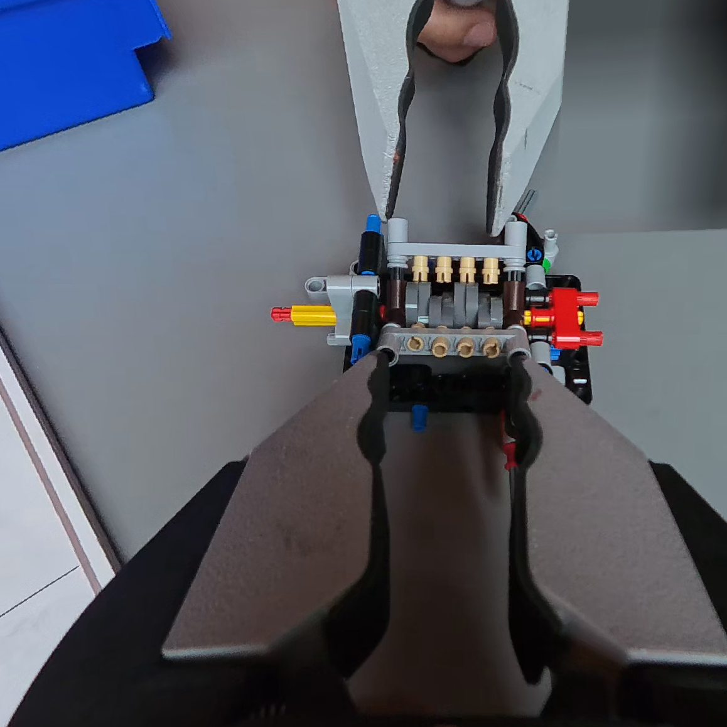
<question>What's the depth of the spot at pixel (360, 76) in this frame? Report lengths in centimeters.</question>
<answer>Roughly 16.8 cm from the viewpoint.</answer>
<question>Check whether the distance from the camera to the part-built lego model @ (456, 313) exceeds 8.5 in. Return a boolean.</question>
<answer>False</answer>
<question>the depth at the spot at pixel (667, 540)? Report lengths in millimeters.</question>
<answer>The depth is 69 mm.</answer>
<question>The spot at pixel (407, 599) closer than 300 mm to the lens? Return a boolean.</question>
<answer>True</answer>
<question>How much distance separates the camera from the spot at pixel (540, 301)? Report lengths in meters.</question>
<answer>0.162 m.</answer>
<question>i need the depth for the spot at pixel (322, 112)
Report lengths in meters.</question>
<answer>Around 0.267 m.</answer>
